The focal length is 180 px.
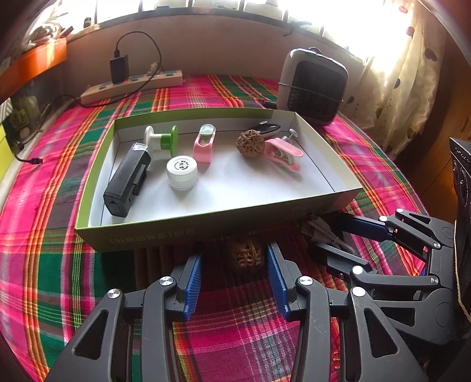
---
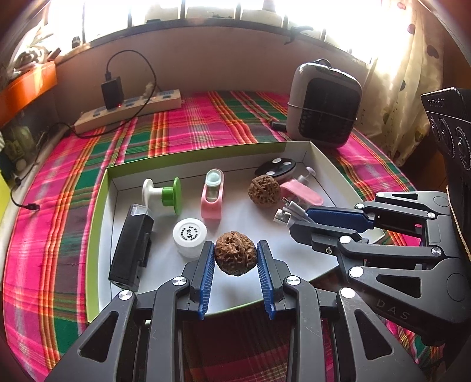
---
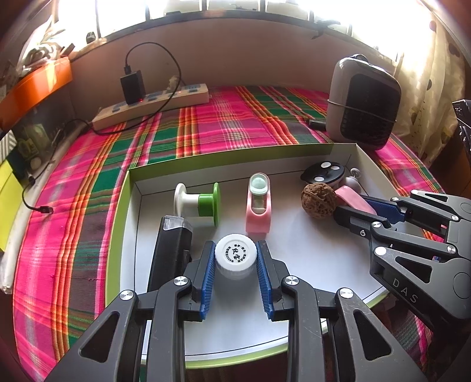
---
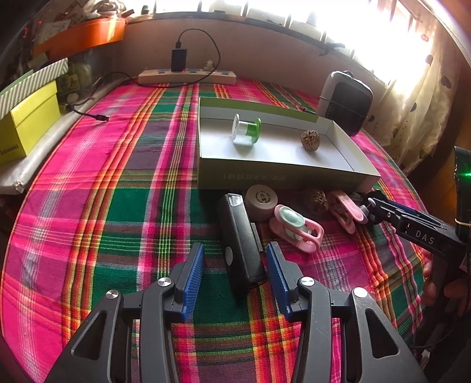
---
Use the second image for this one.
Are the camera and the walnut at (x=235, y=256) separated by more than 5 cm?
Yep.

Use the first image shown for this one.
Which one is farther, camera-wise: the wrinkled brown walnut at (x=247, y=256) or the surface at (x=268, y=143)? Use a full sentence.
Between the wrinkled brown walnut at (x=247, y=256) and the surface at (x=268, y=143), the more distant from the lens is the surface at (x=268, y=143).

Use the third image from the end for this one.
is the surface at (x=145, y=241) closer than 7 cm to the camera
Nope.

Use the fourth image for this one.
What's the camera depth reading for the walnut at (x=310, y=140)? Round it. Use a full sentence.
Measured from the camera, the walnut at (x=310, y=140) is 23 cm away.

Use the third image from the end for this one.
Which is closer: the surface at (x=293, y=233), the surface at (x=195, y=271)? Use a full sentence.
The nearer to the camera, of the surface at (x=293, y=233) and the surface at (x=195, y=271), is the surface at (x=195, y=271).

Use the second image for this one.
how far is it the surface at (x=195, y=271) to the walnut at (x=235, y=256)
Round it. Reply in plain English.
Straight-line distance, the surface at (x=195, y=271) to the walnut at (x=235, y=256): 3 cm.

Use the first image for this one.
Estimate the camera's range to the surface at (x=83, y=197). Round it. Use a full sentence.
The distance between the lens and the surface at (x=83, y=197) is 9 cm.

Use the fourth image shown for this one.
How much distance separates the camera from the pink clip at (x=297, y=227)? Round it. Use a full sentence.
The estimated depth of the pink clip at (x=297, y=227) from the camera is 13 cm.

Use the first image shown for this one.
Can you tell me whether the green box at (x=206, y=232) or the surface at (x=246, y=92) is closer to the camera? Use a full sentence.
Of the surface at (x=246, y=92) and the green box at (x=206, y=232), the one nearer the lens is the green box at (x=206, y=232).

